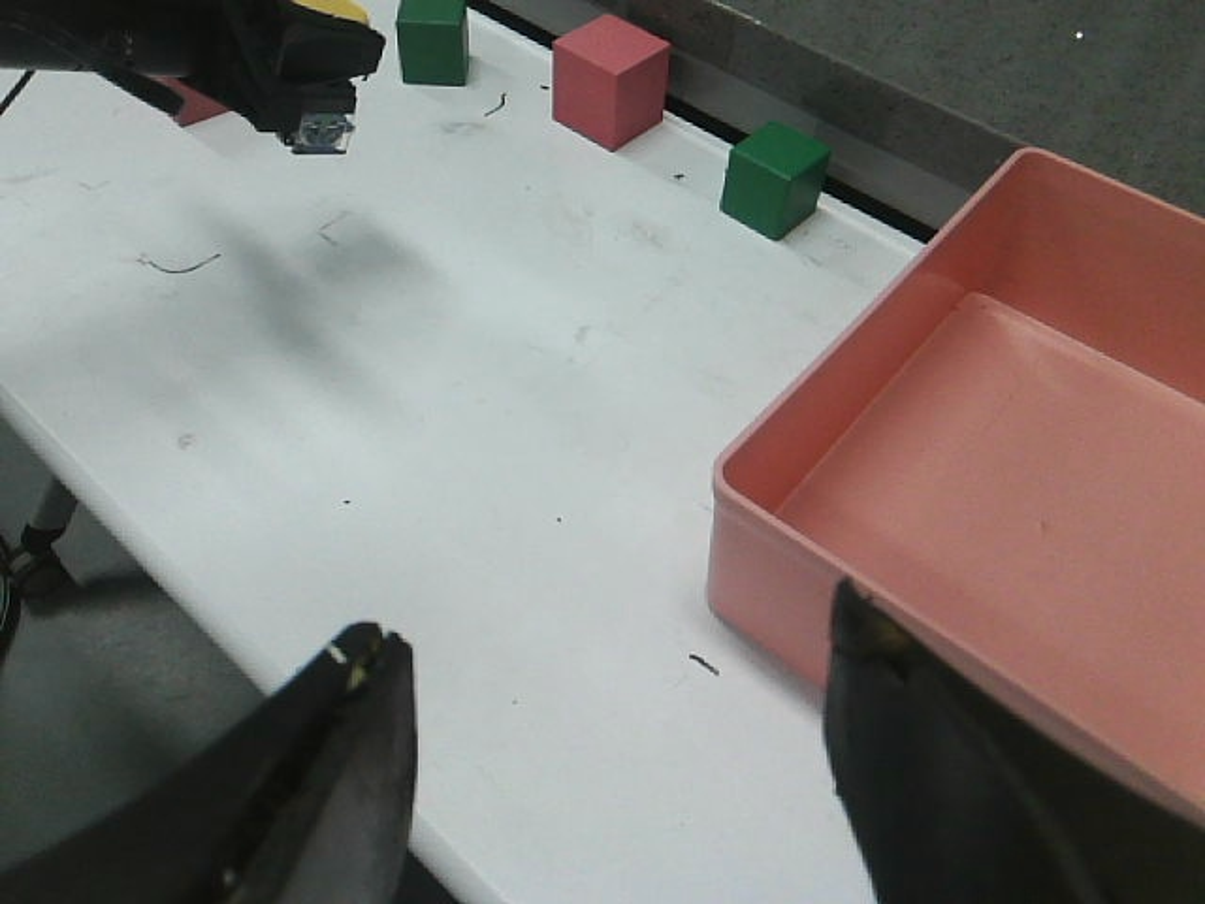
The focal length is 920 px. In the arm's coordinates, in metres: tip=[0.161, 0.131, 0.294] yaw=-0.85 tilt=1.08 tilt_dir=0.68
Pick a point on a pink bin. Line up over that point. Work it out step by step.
Pink bin: pixel (989, 456)
Where the gripper would land: below the picture
Error right in the picture ≈ 0.225 m
Error up in the picture ≈ 0.270 m
Picture right, in the arm's axes = (cos(yaw), sin(yaw)) = (cos(-0.85), sin(-0.85)) = (0.660, -0.751)
Picture up, in the arm's axes = (-sin(yaw), cos(yaw)) = (0.751, 0.660)
Move = error right × picture right + error up × picture up = 0.225 × (0.660, -0.751) + 0.270 × (0.751, 0.660) = (0.351, 0.009) m
Target = tip + move = (0.161, 0.131) + (0.351, 0.009) = (0.512, 0.140) m
Length of the move = √(0.351² + 0.009²) = 0.351 m
Lined up before the move (within 0.02 m)? 0.351 ≥ 0.02, so no
